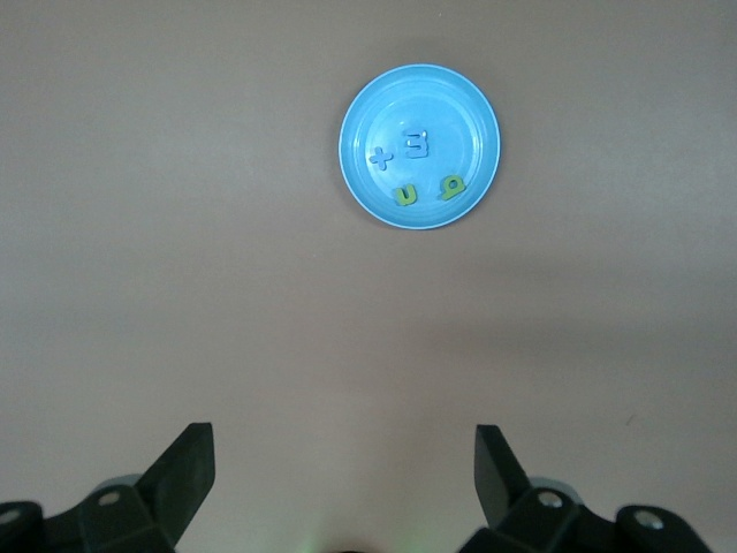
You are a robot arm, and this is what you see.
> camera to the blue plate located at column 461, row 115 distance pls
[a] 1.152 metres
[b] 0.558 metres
[b] 0.558 metres
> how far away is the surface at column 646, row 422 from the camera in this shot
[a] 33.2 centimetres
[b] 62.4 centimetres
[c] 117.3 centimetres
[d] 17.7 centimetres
[b] 62.4 centimetres
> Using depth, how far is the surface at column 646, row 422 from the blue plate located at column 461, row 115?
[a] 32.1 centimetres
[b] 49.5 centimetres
[b] 49.5 centimetres
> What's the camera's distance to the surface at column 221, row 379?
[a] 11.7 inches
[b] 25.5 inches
[b] 25.5 inches
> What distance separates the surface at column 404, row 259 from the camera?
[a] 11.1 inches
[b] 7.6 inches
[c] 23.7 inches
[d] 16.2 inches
[c] 23.7 inches
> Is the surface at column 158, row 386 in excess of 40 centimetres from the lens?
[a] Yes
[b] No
[a] Yes
